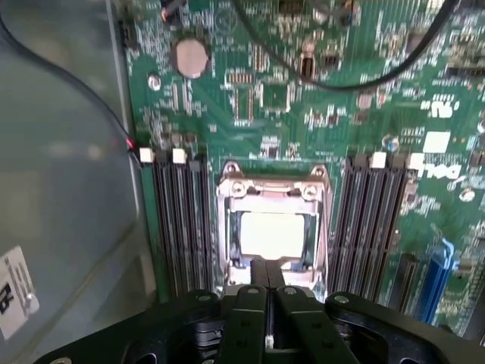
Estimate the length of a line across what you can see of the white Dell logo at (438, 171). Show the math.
Actual size: about 2.1 cm
Edges: (424, 171), (459, 172)
Apparent size = sqrt((459 - 424)^2 + (172 - 171)^2) = 35 px
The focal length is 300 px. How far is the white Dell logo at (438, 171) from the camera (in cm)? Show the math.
Distance = focal length * actual size / apparent size = 300 * 2.1 / 35 = 18.0 cm
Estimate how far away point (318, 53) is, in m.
0.16
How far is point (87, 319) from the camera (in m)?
0.16
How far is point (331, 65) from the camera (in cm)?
16.4
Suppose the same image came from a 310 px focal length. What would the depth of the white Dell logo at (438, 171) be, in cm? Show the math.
Distance = focal length * actual size / apparent size = 310 * 2.1 / 35 = 18.6 cm
